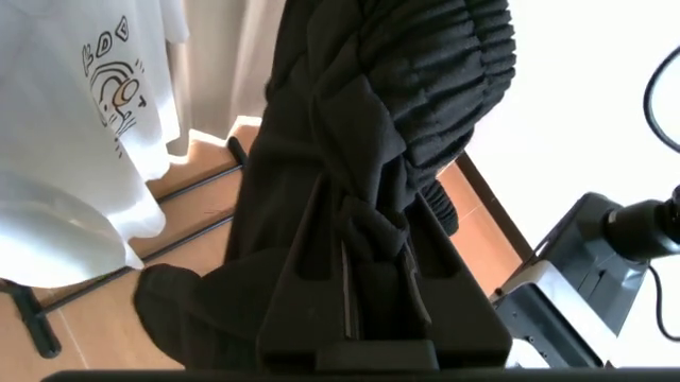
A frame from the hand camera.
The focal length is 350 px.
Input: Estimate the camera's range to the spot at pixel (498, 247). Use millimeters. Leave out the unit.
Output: 1743
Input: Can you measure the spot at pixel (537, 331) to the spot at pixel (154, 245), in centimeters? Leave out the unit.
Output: 112.3
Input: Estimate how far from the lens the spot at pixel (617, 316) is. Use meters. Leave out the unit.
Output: 0.514
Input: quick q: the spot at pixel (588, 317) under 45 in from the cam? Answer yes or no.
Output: yes
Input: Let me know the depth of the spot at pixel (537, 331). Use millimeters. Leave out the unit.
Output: 492
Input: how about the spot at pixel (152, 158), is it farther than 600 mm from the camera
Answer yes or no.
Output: yes
